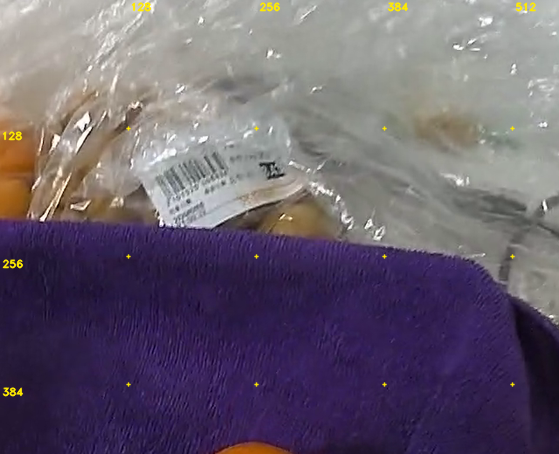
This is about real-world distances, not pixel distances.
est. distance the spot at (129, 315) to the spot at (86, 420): 36 millimeters
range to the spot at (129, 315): 163 millimeters
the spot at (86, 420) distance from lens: 144 millimeters
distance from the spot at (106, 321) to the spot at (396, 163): 115 millimeters
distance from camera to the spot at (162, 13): 217 millimeters
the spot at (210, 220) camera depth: 176 millimeters
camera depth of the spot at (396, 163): 194 millimeters
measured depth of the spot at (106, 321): 164 millimeters
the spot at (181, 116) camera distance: 190 millimeters
